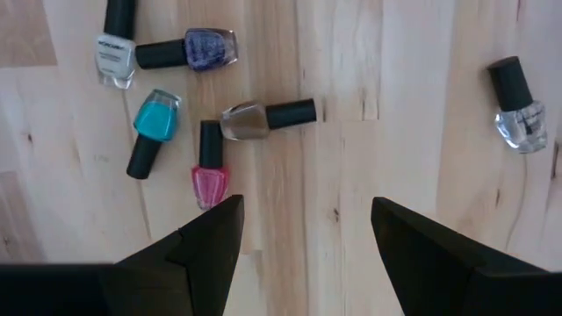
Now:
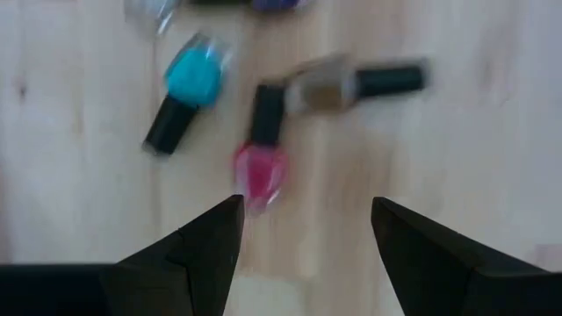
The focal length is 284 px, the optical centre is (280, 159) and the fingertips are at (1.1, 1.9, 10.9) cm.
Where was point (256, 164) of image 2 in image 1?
[207, 180]
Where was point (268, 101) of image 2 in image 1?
[209, 133]
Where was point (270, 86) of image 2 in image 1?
[209, 122]
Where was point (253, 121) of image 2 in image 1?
[200, 148]
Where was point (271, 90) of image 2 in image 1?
[210, 125]
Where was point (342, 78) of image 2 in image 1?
[258, 115]
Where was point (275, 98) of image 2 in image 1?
[214, 131]
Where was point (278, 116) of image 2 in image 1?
[219, 144]
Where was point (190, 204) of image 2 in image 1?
[166, 210]
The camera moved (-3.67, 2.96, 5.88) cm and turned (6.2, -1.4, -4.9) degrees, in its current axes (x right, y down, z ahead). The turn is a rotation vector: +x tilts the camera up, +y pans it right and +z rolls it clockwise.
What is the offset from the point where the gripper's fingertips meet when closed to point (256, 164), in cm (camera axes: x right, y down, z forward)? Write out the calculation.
Same point in image 1: (207, 180)
Lens distortion: small
With the camera's turn undone = (207, 180) rotated by (-6.2, 1.4, 4.9) degrees = (211, 205)
Parallax in x = 211 - 256 = -45 px
Pixels from centre = 211 - 280 = -69 px
Depth = (focal length · move right - pixels from centre · move ahead) / parallax = (284 · (-3.67) - (-69) · 5.88) / (-45) = (-1042.28 - (-405.72)) / (-45) = -636.56 / (-45) = 14.1 cm
Right of the camera = (x - centre x) · depth / focal length = (256 - 280) · 14.1 / 284 = -1.2 cm
Down from the camera = (y - centre y) · depth / focal length = (164 - 159) · 14.1 / 284 = 0.2 cm
Offset = (right, down, depth) - fingertips = (-1.2, 0.2, 14.1) - (1.1, 1.9, 10.9) = (-2.3, -1.7, 3.2) cm
Between the fingers? no
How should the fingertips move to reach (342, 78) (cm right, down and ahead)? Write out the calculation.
Same point in image 1: (258, 115)
Lens distortion: small
With the camera's turn undone = (258, 115) rotated by (-6.2, 1.4, 4.9) degrees = (268, 145)
Parallax in x = 268 - 342 = -74 px
Pixels from centre = 268 - 280 = -12 px
Depth = (focal length · move right - pixels from centre · move ahead) / parallax = (284 · (-3.67) - (-12) · 5.88) / (-74) = (-1042.28 - (-70.56)) / (-74) = -971.72 / (-74) = 13.1 cm
Right of the camera = (x - centre x) · depth / focal length = (342 - 280) · 13.1 / 284 = 2.9 cm
Down from the camera = (y - centre y) · depth / focal length = (78 - 159) · 13.1 / 284 = -3.7 cm
Offset = (right, down, depth) - fingertips = (2.9, -3.7, 13.1) - (1.1, 1.9, 10.9) = (1.8, -5.6, 2.2) cm
Between the fingers? no
